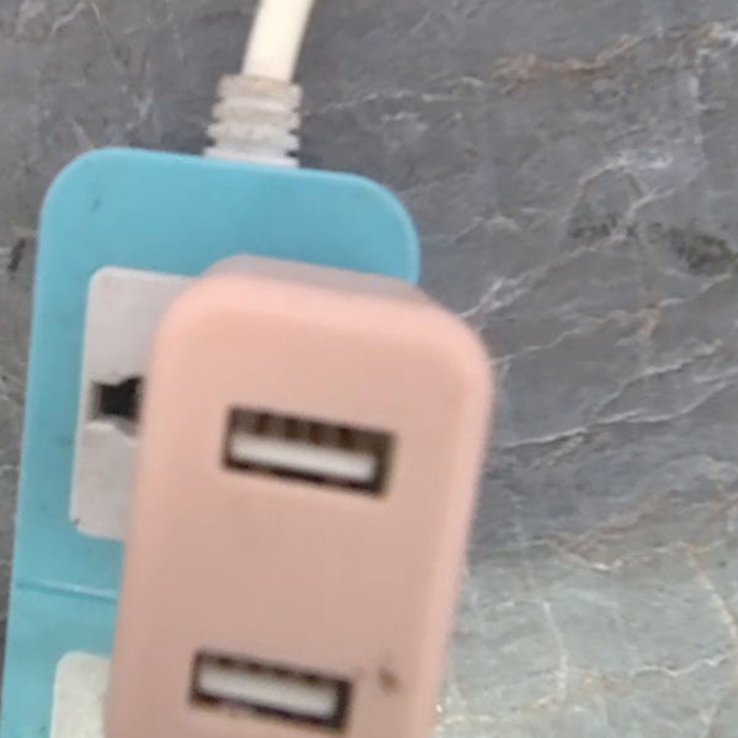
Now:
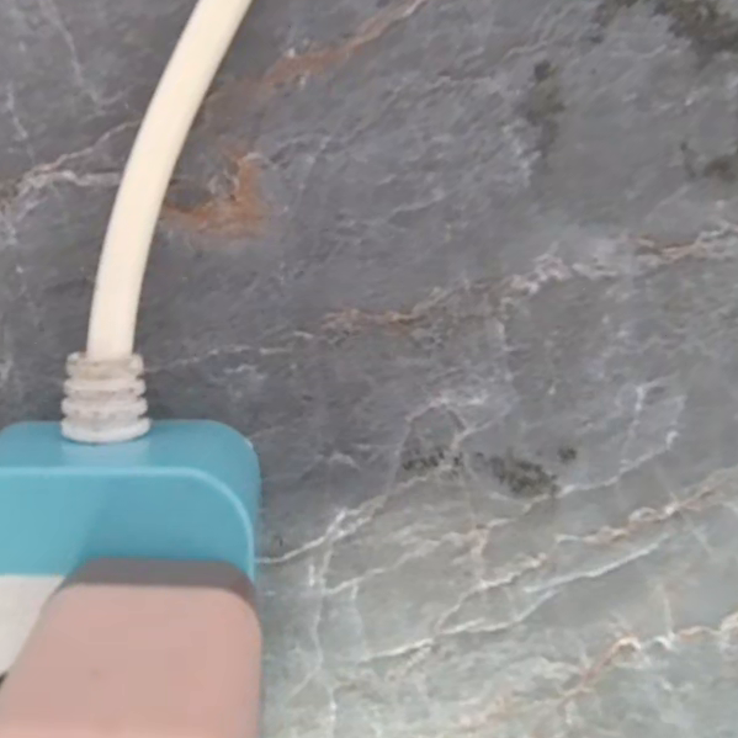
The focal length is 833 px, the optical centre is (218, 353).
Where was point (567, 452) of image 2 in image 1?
out of view
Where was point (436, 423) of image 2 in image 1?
[612, 187]
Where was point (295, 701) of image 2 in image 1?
hidden
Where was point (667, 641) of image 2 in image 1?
out of view
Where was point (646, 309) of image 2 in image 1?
out of view
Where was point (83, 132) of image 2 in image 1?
out of view
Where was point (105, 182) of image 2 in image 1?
out of view
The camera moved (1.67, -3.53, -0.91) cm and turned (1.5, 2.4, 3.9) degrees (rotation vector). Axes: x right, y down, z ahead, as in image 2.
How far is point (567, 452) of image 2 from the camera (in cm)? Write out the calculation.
Same point in image 1: out of view, so can't triangulate
Depth by eye ≈ 13.9 cm
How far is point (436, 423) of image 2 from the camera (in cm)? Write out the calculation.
Same point in image 1: (612, 187)
Lens distortion: small, but non-square pixels can throw off triangulation
Depth by eye ≈ 14.0 cm
